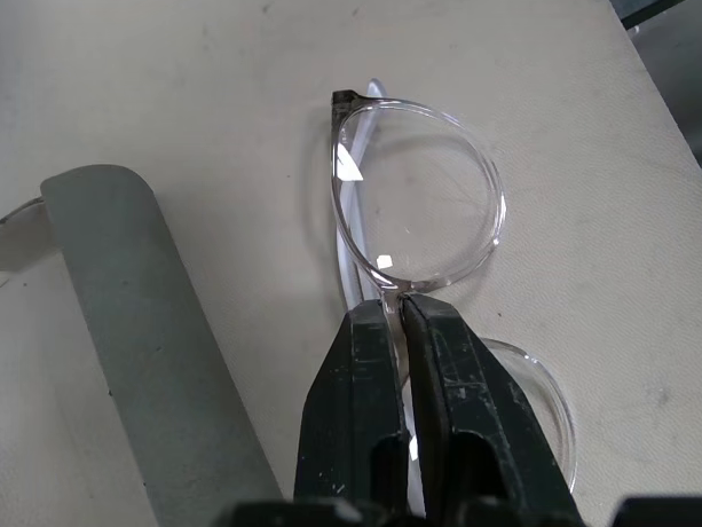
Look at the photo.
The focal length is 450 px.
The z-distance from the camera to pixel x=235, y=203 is 128 millimeters.
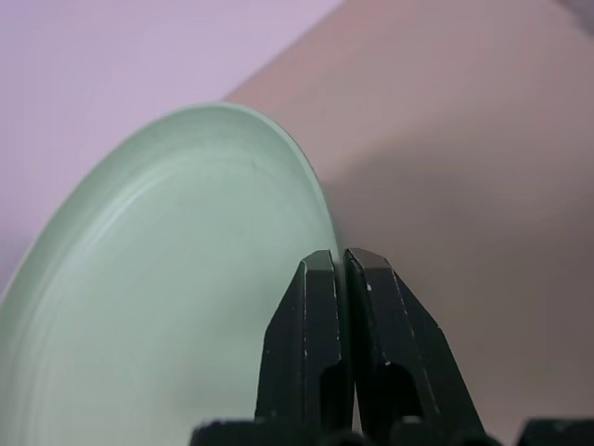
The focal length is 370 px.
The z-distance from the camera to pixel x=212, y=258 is 147 millimeters.
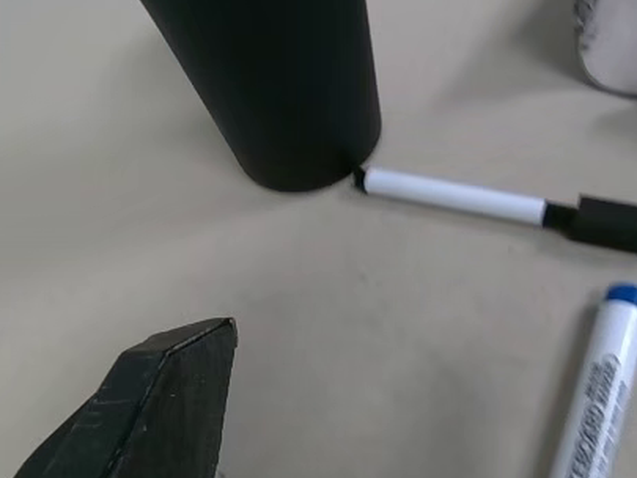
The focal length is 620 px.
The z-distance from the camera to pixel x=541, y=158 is 214 millimeters.
